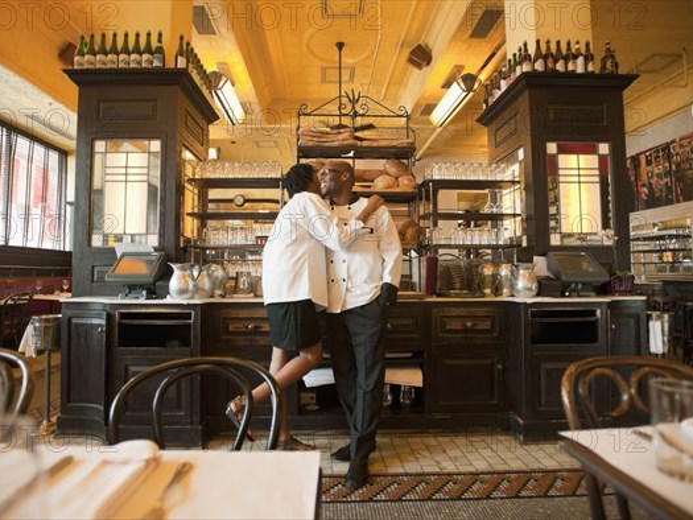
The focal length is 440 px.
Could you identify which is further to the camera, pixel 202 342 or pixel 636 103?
pixel 636 103

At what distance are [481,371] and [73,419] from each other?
3.09 meters

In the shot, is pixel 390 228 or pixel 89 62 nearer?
pixel 390 228

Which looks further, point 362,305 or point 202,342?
point 202,342

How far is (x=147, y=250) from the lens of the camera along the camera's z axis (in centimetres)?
356

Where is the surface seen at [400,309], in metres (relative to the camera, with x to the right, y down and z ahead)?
(0.41, 0.38, 3.34)

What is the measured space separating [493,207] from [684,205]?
6242mm

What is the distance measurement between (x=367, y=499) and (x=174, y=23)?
4.13 metres

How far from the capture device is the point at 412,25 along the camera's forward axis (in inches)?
226

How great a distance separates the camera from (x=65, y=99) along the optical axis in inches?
255

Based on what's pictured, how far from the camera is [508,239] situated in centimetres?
400

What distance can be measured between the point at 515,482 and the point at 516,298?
129 cm

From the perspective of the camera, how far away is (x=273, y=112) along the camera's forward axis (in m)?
8.18

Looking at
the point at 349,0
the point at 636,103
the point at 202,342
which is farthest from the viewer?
the point at 636,103

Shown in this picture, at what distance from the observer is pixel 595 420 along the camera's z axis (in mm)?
1253

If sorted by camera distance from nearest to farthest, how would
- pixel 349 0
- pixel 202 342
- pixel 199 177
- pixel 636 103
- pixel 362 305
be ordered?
pixel 362 305 < pixel 202 342 < pixel 199 177 < pixel 349 0 < pixel 636 103

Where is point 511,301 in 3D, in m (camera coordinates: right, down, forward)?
(1.26, 0.32, 3.42)

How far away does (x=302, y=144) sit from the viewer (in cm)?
382

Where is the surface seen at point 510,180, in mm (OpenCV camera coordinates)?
(1461, -714, 3978)

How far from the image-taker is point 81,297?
136 inches

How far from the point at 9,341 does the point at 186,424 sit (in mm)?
4475

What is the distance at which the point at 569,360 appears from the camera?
335 centimetres

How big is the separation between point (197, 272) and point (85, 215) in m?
1.13
